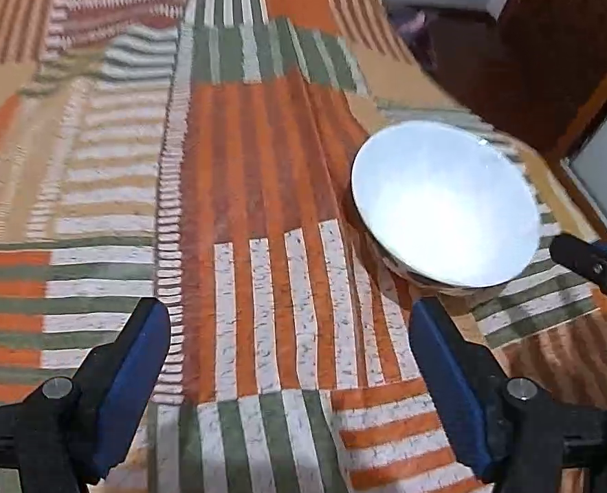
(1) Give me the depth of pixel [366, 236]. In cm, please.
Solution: 29.8 centimetres
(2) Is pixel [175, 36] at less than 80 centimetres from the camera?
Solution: yep
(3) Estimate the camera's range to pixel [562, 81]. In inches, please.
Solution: 65.1 inches
